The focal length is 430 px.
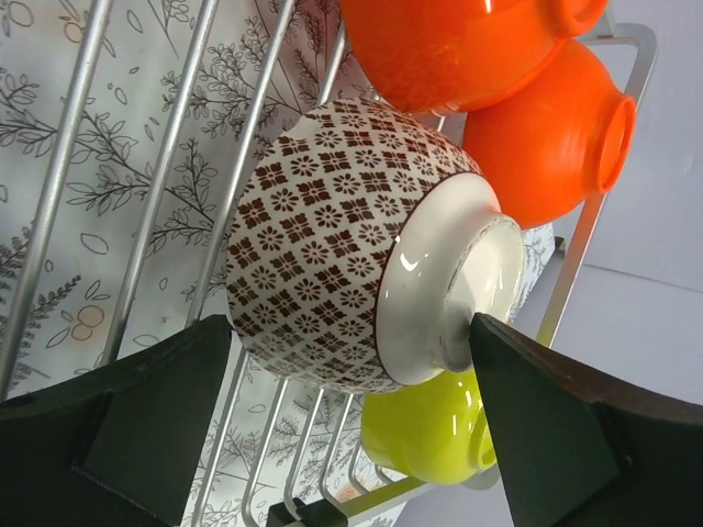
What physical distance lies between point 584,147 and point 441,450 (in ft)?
0.516

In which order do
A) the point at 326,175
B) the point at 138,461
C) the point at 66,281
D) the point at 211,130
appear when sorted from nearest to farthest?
1. the point at 138,461
2. the point at 326,175
3. the point at 66,281
4. the point at 211,130

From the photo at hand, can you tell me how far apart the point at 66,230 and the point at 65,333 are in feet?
0.121

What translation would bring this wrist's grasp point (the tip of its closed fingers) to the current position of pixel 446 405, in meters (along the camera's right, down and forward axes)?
(0.045, 0.044, 0.048)

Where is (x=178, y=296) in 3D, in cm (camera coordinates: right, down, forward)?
(-7.1, 1.2, 17.7)

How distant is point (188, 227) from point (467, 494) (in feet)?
1.354

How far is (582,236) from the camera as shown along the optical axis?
25.4 centimetres

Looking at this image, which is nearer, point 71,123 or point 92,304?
point 71,123

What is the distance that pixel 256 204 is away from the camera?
0.130 metres

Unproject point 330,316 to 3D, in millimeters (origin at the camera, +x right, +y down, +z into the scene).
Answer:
(-6, 14, 124)

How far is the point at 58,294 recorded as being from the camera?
0.473 ft

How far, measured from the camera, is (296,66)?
0.185 m

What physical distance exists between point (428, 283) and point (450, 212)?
0.022 meters

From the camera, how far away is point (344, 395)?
0.283 metres

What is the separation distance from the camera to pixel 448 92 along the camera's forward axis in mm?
153

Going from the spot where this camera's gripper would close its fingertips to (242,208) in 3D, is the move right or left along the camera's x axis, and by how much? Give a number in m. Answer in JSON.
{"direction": "left", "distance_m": 0.032}

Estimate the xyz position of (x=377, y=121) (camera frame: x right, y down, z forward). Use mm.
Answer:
(8, -47, 137)

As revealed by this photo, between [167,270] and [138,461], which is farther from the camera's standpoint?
[167,270]

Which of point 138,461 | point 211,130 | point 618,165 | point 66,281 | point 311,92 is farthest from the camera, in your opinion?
point 618,165

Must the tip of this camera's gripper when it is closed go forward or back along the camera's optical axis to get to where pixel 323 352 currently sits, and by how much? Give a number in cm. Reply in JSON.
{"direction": "back", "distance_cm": 1.8}

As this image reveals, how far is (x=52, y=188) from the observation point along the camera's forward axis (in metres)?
0.097

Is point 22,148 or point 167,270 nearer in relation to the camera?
point 22,148

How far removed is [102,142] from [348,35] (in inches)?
3.49

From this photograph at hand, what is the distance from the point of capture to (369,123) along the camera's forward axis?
13.6cm

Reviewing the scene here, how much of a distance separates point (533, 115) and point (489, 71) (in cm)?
6.0

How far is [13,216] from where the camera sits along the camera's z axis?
0.423 ft

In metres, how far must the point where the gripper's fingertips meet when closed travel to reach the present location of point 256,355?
0.034
